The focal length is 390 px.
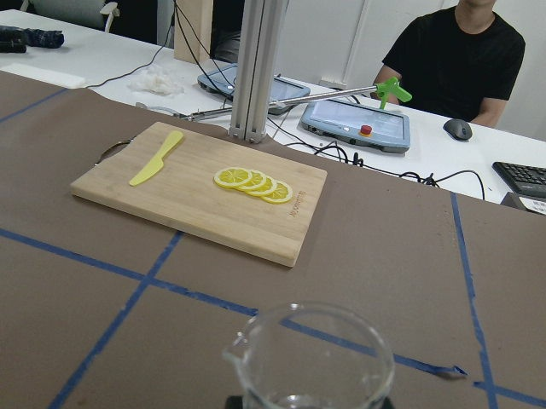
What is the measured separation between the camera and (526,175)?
40.51 inches

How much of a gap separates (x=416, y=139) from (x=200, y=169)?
0.755 m

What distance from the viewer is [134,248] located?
0.495m

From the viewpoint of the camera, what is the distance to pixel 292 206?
0.587 meters

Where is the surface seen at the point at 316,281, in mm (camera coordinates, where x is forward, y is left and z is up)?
(500, -53, -100)

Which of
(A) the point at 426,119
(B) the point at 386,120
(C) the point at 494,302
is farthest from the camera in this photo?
(A) the point at 426,119

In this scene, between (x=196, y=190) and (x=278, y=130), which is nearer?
(x=196, y=190)

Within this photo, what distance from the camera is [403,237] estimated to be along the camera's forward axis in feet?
1.978

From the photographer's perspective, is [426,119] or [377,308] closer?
[377,308]

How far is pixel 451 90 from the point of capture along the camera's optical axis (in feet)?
5.078

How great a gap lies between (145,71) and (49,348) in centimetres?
94.8

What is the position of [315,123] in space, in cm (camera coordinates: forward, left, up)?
(105.6, -11.0, 21.2)

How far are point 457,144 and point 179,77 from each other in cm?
86.5

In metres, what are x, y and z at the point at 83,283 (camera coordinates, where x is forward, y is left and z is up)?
(0.442, 0.214, -0.090)

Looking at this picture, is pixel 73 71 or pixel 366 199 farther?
pixel 73 71

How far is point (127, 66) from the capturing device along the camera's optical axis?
1.235 meters

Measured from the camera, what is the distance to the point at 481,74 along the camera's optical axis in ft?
4.881

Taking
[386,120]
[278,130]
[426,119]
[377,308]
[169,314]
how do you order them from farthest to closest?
[426,119] > [386,120] > [278,130] > [377,308] > [169,314]

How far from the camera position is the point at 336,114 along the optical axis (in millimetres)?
1122

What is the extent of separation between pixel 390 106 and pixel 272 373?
1228mm

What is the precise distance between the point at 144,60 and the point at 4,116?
68.2cm

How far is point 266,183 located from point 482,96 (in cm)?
128.1

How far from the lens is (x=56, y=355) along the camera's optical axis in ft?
1.217
